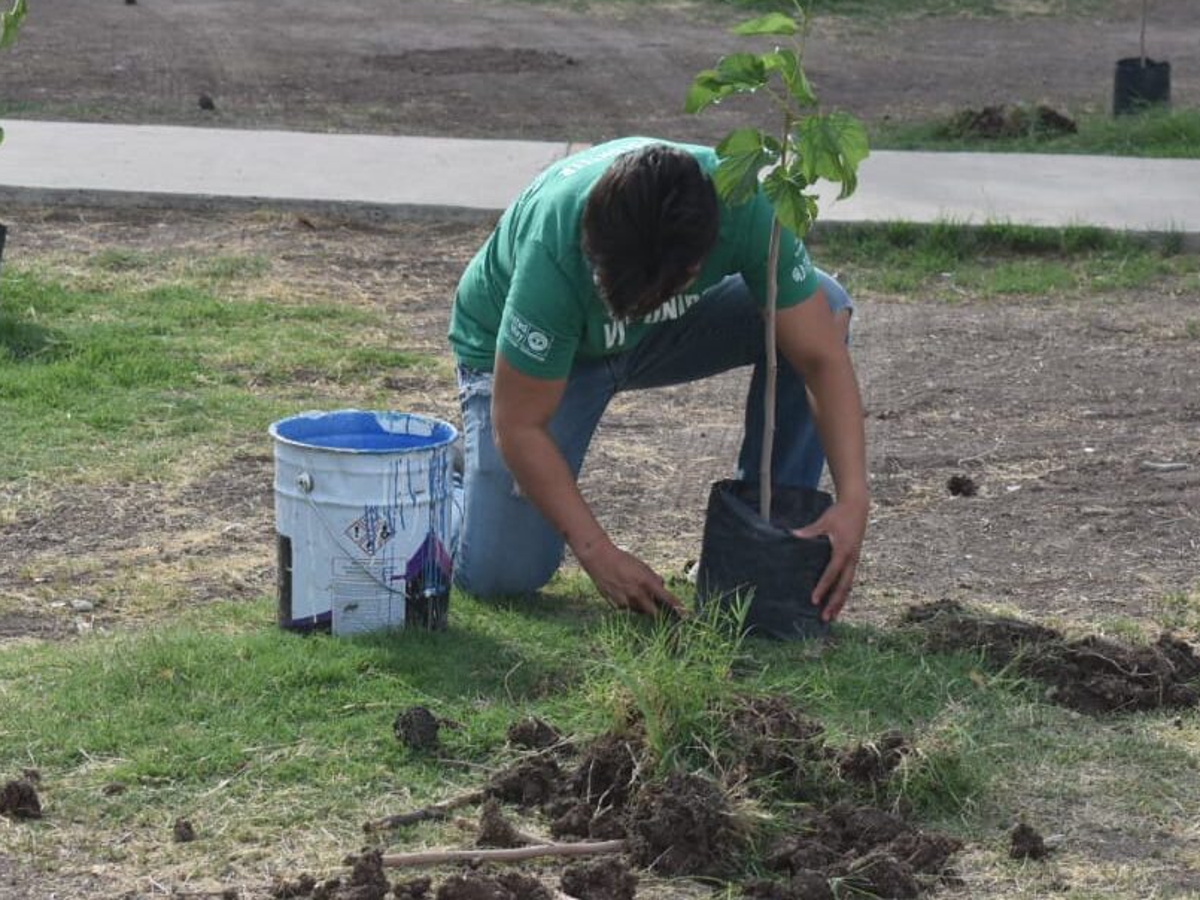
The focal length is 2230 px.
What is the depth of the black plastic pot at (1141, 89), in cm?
1113.3
